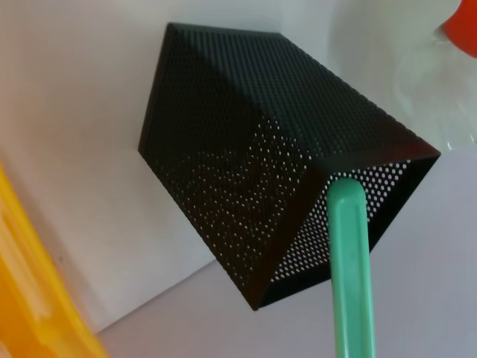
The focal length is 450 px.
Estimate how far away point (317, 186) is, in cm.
14.7
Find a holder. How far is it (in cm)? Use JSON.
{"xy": [246, 171], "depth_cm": 17.3}
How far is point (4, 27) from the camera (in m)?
0.164
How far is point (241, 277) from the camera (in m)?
0.182
